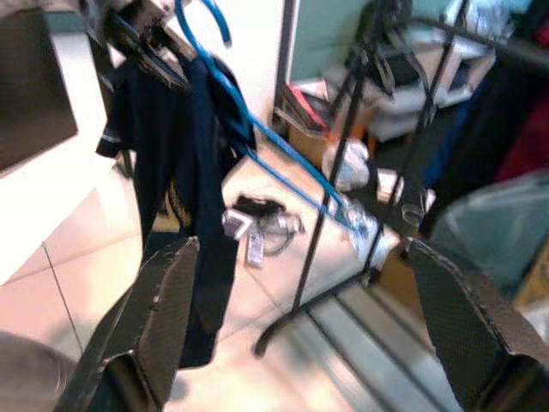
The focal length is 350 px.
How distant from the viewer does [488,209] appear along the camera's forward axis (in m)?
0.399

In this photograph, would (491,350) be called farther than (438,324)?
No

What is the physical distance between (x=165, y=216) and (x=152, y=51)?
0.719 feet

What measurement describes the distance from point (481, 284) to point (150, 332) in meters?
0.077

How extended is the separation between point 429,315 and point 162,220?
0.412 m

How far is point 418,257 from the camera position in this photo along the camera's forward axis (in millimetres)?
106

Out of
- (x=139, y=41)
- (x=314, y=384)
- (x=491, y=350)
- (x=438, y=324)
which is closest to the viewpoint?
(x=491, y=350)

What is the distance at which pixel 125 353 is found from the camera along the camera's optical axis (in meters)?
0.066

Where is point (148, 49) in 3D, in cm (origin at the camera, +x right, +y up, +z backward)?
(-11.3, 13.6, -30.2)

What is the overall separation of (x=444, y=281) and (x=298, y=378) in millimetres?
1013

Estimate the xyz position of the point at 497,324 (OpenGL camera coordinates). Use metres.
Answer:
(0.046, -0.025, -0.072)

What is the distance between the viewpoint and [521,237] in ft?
1.293

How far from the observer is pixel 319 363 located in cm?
102.7

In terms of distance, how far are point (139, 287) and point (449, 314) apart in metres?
0.078

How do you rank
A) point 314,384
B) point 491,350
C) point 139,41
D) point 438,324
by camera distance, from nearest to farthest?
point 491,350, point 438,324, point 139,41, point 314,384

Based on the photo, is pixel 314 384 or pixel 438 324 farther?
pixel 314 384

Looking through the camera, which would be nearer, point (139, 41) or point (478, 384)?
point (478, 384)

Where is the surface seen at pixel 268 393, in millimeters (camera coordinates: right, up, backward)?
(-24, -520, -936)

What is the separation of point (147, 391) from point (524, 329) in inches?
3.15

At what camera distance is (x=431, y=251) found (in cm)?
9.8

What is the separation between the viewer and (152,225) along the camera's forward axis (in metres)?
0.480

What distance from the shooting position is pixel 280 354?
1038 mm

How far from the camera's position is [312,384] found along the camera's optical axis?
97.2 centimetres
